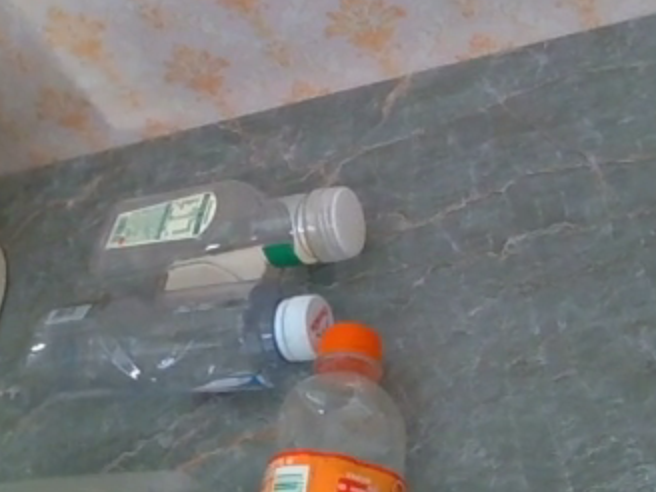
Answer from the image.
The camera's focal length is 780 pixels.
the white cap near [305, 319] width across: 0.025 metres
